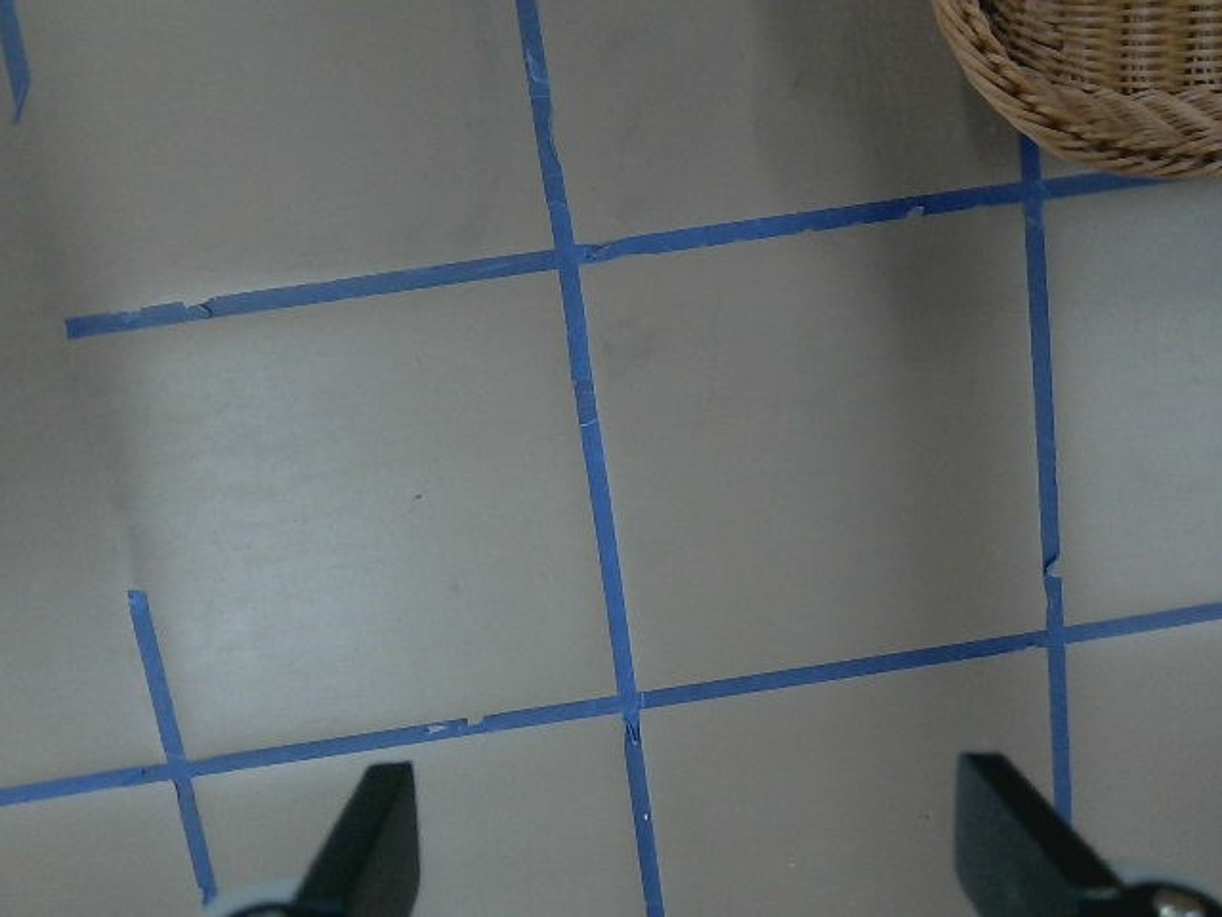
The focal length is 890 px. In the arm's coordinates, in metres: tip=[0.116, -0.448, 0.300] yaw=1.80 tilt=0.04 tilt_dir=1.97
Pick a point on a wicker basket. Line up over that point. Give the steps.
Wicker basket: pixel (1087, 86)
Going straight down, the gripper lands at: (616, 509)
Offset right in the image ≈ 0.230 m
Offset up in the image ≈ 0.202 m
Image right, in the arm's axes = (cos(yaw), sin(yaw)) = (cos(1.80), sin(1.80)) = (-0.227, 0.974)
Image up, in the arm's axes = (-sin(yaw), cos(yaw)) = (-0.974, -0.227)
Move = offset right * image right + offset up * image up = 0.230 * (-0.227, 0.974) + 0.202 * (-0.974, -0.227) = (-0.249, 0.178) m
Target = tip + move = (0.116, -0.448) + (-0.249, 0.178) = (-0.133, -0.270) m
Length of the move = sqrt((-0.249)^2 + 0.178^2) = 0.306 m
Lined up before the move (within 0.02 m)? 0.306 >= 0.02, so no
